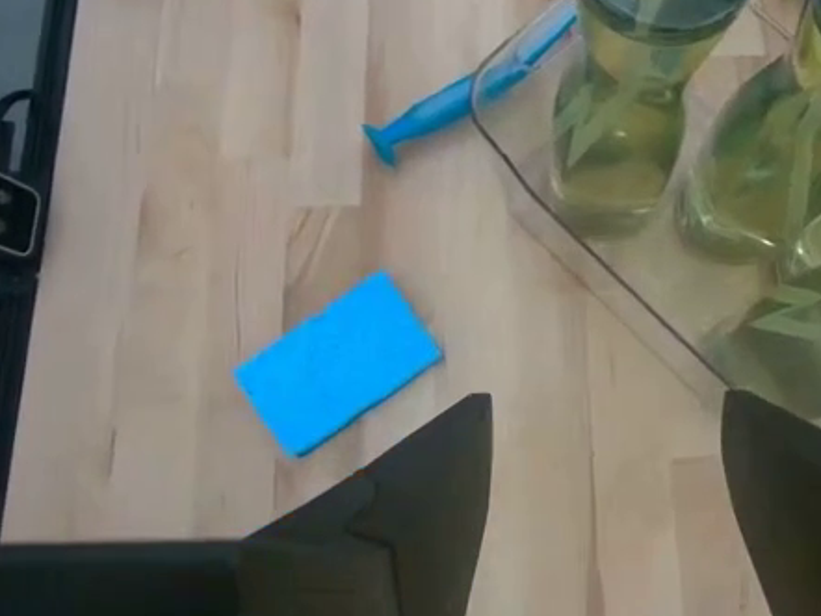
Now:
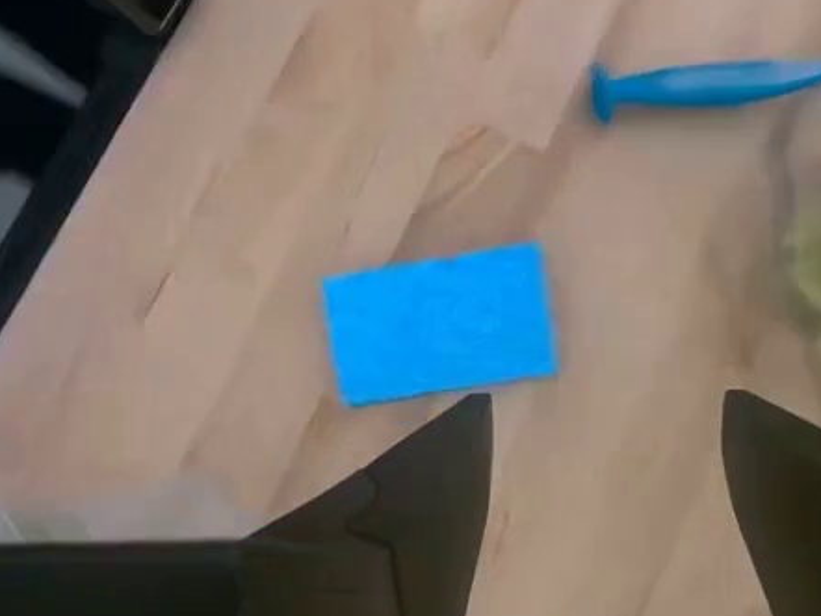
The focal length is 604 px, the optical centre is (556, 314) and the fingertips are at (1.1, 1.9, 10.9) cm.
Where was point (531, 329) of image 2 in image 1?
[404, 333]
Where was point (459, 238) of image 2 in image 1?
[325, 295]
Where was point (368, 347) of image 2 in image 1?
[290, 404]
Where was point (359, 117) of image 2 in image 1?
[212, 246]
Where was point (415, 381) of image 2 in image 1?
[338, 414]
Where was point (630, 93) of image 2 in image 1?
[398, 135]
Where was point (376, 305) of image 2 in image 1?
[283, 371]
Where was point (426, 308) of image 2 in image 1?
[320, 355]
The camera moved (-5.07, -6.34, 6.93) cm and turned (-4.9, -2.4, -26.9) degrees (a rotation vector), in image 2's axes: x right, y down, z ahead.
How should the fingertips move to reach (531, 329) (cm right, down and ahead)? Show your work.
Match in image 1: (404, 333)
Lens distortion: small
Corrected for the turn = (404, 333) rotated by (4.9, 2.4, 26.9) degrees = (449, 218)
Parallax in y = 218 − 329 = -111 px
Pixels from centre = 218 − 314 = -96 px
Depth = (focal length × move down − pixels from centre × move ahead) / parallax = (604 × (-6.34) − (-96) × 6.93) / (-111) = (-3829.36 − (-665.28)) / (-111) = -3164.08 / (-111) = 28.5 cm
Right of the camera = (x − centre x) × depth / focal length = (531 − 556) × 28.5 / 604 = -1.2 cm
Down from the camera = (y − centre y) × depth / focal length = (329 − 314) × 28.5 / 604 = 0.7 cm
Offset = (right, down, depth) − fingertips = (-1.2, 0.7, 28.5) − (1.1, 1.9, 10.9) = (-2.3, -1.2, 17.6) cm
If I closed now, would that point be between the fingertips? no
